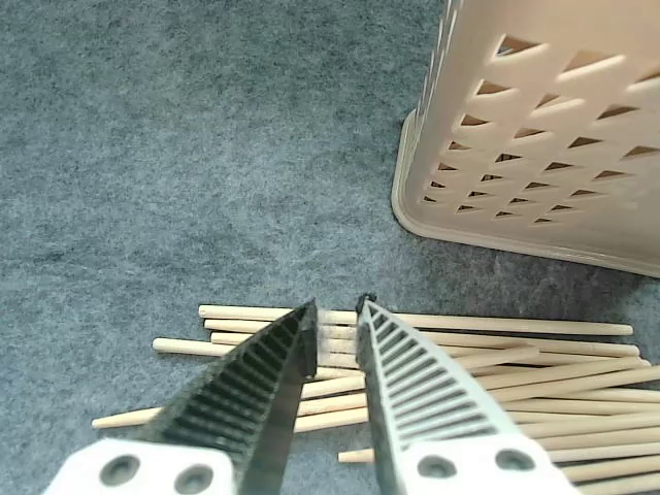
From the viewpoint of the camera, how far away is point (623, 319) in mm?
212

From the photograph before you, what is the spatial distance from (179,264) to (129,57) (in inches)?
4.93

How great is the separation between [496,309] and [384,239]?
0.06m

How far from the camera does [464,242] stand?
0.22 metres

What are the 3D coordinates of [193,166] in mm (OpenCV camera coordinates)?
(-69, -41, 237)

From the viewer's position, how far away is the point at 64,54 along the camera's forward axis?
25.9 cm

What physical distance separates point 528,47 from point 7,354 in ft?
0.77

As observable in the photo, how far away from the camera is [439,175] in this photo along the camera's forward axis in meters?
0.17

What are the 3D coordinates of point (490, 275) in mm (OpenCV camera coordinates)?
(75, 14, 219)

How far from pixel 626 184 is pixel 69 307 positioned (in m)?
0.23

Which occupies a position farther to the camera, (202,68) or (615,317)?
(202,68)

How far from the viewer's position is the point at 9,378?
0.20 meters

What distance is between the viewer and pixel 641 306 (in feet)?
0.70

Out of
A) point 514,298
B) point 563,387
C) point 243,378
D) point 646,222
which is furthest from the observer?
point 514,298

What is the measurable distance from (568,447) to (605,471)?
1.8cm

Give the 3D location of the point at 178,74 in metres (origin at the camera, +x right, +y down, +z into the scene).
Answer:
(-0.082, -0.093, 0.254)

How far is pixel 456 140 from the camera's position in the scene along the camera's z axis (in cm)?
14.6

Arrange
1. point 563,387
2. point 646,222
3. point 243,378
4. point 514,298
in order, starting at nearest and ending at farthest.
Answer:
point 243,378
point 646,222
point 563,387
point 514,298

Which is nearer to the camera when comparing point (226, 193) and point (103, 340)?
point (103, 340)

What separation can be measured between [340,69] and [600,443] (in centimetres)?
21.4

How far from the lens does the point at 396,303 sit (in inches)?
8.45

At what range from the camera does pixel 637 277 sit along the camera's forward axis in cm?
21.8

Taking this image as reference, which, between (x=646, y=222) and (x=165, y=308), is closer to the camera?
(x=646, y=222)
